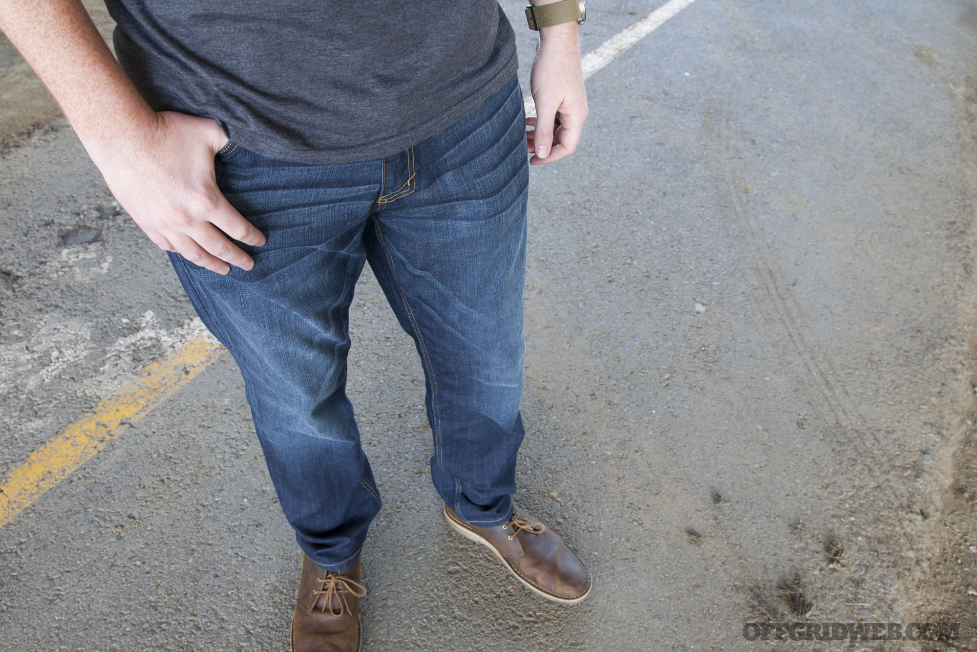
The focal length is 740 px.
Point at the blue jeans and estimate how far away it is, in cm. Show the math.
Position in the image: (428, 288)
Endpoints: (334, 570), (514, 77)
Apparent size = sqrt((514 - 334)**2 + (570 - 77)**2) = 525 px
Actual size ~ 69.0 cm
Distance = focal length * actual size / apparent size = 740 * 69.0 / 525 = 97.3 cm
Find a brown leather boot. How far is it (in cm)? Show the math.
Position in the image: (530, 555)
Endpoints: (444, 506), (589, 590)
Apparent size = sqrt((589 - 444)**2 + (590 - 506)**2) = 168 px
Actual size ~ 30.1 cm
Distance = focal length * actual size / apparent size = 740 * 30.1 / 168 = 132.6 cm
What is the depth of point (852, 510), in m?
1.50
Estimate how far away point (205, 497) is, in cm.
143.8
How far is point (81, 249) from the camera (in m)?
1.87
